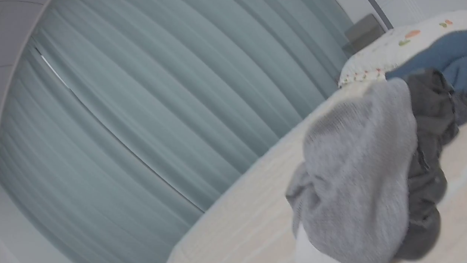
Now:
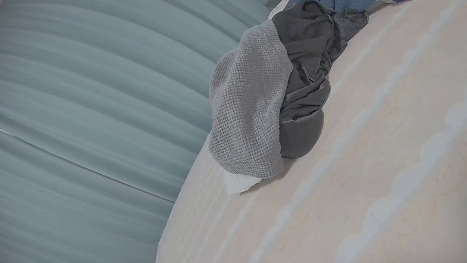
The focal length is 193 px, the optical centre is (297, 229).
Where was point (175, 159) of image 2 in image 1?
[216, 171]
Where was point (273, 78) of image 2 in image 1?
[400, 156]
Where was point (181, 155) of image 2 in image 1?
[224, 169]
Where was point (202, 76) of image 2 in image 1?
[264, 98]
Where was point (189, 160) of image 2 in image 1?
[231, 177]
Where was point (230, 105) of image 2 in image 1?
[360, 181]
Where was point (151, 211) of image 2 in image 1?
[175, 213]
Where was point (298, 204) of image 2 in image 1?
out of view
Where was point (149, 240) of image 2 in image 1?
[165, 238]
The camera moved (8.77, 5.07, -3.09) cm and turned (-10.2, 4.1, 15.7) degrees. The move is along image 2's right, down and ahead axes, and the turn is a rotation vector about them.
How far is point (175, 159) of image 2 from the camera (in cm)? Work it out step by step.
Same point in image 1: (216, 171)
Lens distortion: too large to triangulate
Estimated depth ≈ 120.2 cm
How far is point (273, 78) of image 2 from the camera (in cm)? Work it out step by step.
Same point in image 1: (400, 156)
Lens distortion: too large to triangulate
Estimated depth ≈ 18.4 cm
